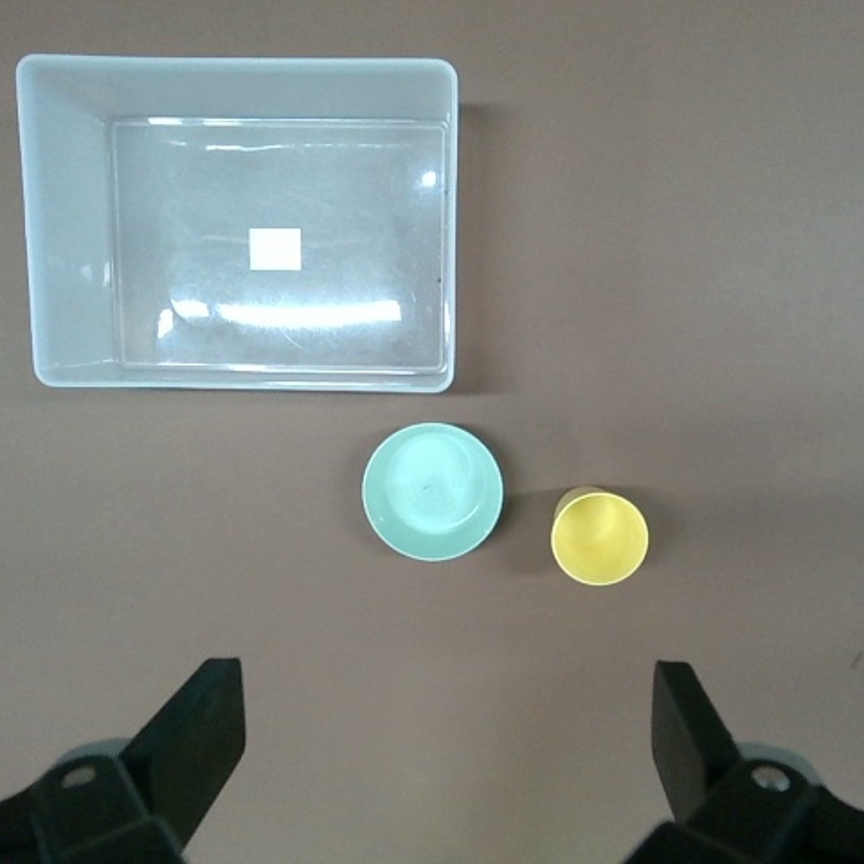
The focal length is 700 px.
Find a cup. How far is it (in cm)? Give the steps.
Position in the image: (598, 537)
Edge pixels: (549, 536), (648, 536)
Size in the image = 648 - 549 = 99 px
True size ≈ 8.0 cm
Depth = focal length × true size / size in the image = 700 × 8.0 / 99 = 56.6 cm
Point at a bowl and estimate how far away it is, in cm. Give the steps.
Position in the image: (434, 492)
Edge pixels: (362, 492), (503, 492)
Size in the image = 503 - 362 = 141 px
True size ≈ 12.4 cm
Depth = focal length × true size / size in the image = 700 × 12.4 / 141 = 61.6 cm
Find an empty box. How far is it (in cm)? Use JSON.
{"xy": [63, 216], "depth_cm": 55.3}
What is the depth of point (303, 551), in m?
0.645
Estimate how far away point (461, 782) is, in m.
0.672
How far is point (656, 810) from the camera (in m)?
0.675
